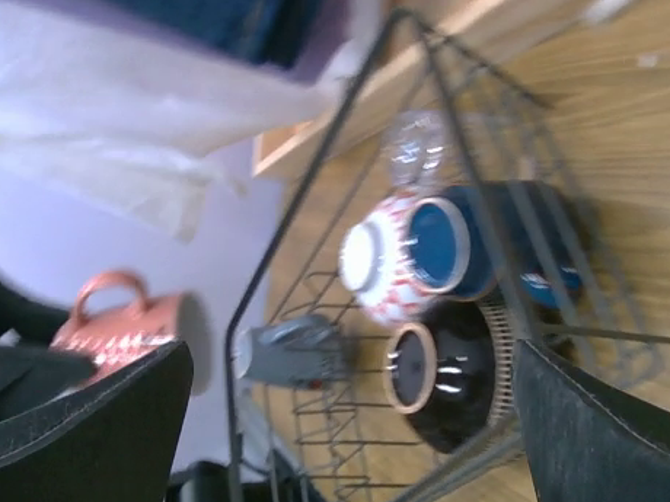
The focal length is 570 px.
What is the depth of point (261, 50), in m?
0.382
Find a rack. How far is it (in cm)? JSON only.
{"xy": [363, 470], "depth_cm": 54.3}
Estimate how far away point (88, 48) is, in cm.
51.1
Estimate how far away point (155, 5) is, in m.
0.361
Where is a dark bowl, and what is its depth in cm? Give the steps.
Location: (447, 360)
Edge pixels: (398, 410), (510, 330)
Apparent size = √((510 − 398)² + (410 − 330)²) = 138 px
True size ≈ 7.9 cm
Depth = focal length × true size ÷ apparent size = 570 × 7.9 ÷ 138 = 32.6 cm
